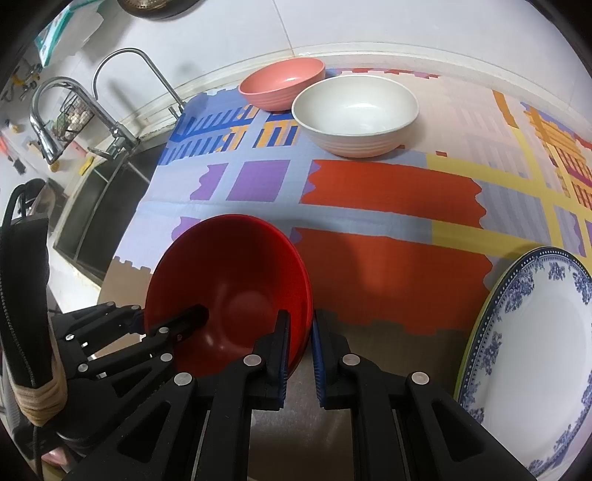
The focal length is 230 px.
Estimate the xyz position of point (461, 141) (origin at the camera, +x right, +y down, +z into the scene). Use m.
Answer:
(0.189, -0.132, 0.191)

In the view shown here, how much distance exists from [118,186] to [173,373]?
0.544 meters

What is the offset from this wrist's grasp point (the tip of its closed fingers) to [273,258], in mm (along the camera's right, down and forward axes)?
(-18, -34, 18)

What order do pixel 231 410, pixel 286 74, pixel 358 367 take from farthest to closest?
1. pixel 286 74
2. pixel 358 367
3. pixel 231 410

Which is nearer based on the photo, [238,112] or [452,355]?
[452,355]

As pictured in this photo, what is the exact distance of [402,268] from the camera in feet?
0.537

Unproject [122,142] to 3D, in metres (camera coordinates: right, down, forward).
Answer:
(-0.476, -0.301, 0.418)

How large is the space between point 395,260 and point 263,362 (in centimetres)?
13.1

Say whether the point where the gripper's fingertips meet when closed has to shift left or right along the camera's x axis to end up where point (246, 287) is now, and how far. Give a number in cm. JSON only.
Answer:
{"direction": "left", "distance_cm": 4.3}

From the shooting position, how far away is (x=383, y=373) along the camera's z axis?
72 mm

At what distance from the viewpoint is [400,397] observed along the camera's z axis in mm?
62

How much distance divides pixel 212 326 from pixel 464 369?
0.185 meters

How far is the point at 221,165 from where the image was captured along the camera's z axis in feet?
0.879

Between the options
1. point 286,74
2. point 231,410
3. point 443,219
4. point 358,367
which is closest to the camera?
point 231,410

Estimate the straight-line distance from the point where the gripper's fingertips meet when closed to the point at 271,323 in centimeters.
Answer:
4.3

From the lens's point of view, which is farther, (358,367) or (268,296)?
(268,296)

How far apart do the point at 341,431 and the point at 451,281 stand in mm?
141

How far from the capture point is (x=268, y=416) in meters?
0.145

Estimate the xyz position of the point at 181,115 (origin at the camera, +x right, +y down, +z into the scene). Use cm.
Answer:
(-22.6, -26.4, 33.3)

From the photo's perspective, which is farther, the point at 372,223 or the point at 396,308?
the point at 372,223

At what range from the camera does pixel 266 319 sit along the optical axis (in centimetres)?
16.5

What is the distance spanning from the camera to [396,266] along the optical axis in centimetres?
16.5

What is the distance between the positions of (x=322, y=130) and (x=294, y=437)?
30.2 cm

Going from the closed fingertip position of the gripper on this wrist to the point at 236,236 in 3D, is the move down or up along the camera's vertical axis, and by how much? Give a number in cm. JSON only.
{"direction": "up", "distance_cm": 4.9}

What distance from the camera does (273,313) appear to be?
16.5 cm

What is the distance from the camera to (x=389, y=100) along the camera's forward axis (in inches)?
7.79

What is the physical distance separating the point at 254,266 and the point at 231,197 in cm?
11.3
